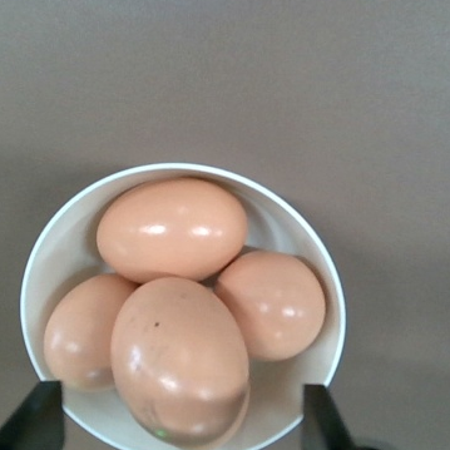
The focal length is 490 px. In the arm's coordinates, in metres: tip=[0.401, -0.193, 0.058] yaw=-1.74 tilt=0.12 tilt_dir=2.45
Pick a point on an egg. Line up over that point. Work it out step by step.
Egg: at (179, 359)
Where the gripper would land: (186, 400)
Error right in the image ~ 0.000 m
Error up in the image ~ 0.023 m
Image right, in the arm's axes = (cos(yaw), sin(yaw)) = (cos(-1.74), sin(-1.74)) = (-0.168, -0.986)
Image up, in the arm's axes = (-sin(yaw), cos(yaw)) = (0.986, -0.168)
Move = error right * image right + error up * image up = 0.000 * (-0.168, -0.986) + 0.023 * (0.986, -0.168) = (0.023, -0.004) m
Target = tip + move = (0.401, -0.193) + (0.023, -0.004) = (0.424, -0.197) m
Length of the move = sqrt(0.023**2 + (-0.004)**2) = 0.023 m
Lined up before the move (within 0.02 m)? 0.023 >= 0.02, so no
